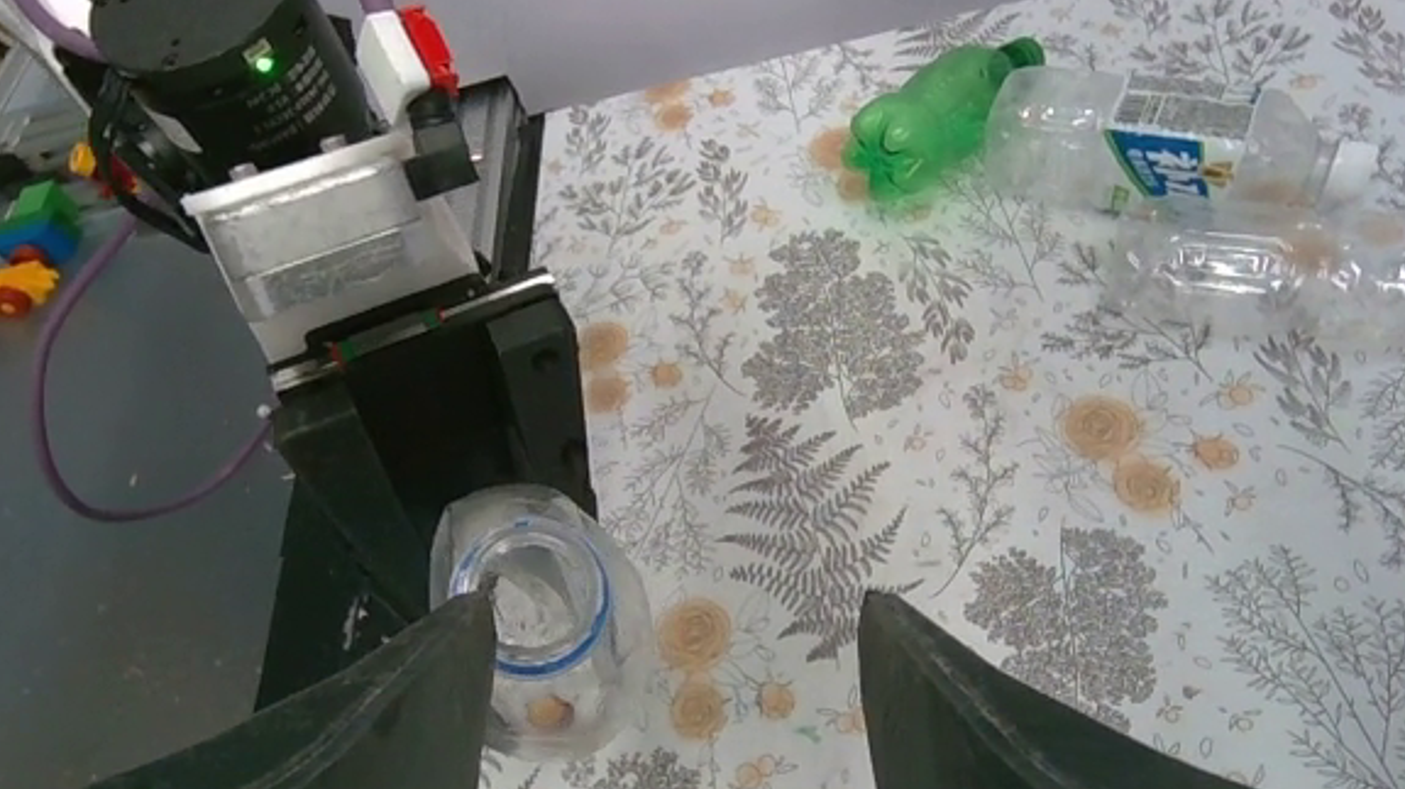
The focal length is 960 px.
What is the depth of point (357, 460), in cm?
24.8
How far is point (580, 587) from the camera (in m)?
0.187
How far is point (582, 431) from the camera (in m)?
0.276
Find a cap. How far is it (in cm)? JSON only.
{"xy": [1354, 159], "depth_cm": 48.9}
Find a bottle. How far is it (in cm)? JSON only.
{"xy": [1078, 138], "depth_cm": 53.4}
